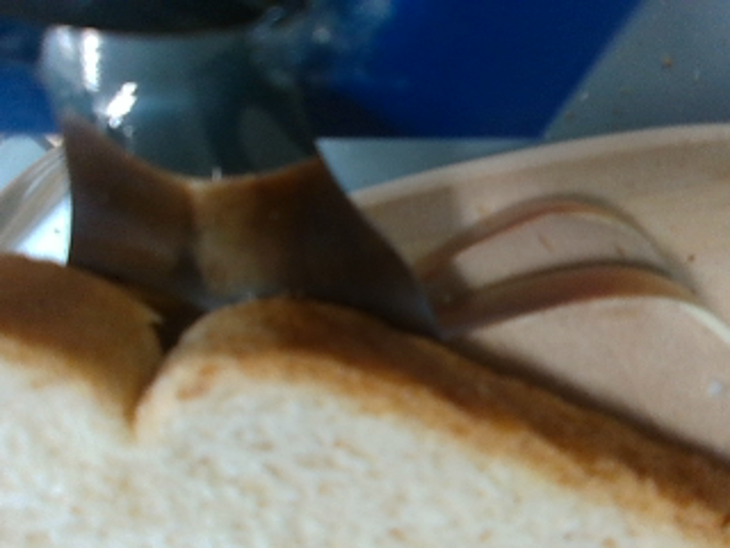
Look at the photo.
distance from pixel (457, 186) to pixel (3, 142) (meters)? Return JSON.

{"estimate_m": 0.201}

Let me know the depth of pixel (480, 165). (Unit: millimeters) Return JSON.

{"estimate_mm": 93}

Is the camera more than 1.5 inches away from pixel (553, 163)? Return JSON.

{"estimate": true}

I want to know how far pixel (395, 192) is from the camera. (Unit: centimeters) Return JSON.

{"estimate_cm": 9.3}

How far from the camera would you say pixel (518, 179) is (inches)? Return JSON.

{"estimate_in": 3.6}

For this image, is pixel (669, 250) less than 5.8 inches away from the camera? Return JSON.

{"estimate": true}

